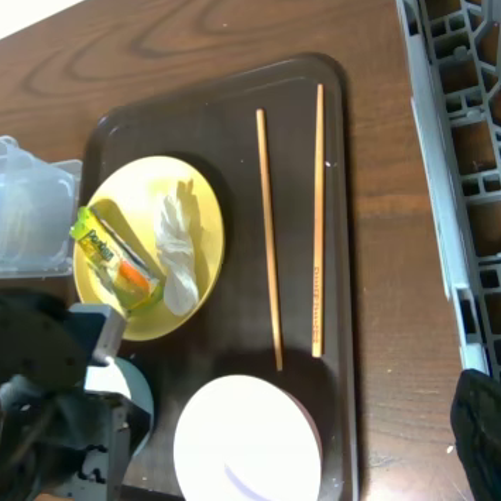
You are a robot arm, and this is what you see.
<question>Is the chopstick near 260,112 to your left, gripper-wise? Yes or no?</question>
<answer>No</answer>
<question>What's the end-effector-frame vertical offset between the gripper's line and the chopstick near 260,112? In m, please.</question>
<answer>Up by 0.005 m</answer>
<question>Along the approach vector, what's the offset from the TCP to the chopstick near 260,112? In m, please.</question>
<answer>0.377 m</answer>
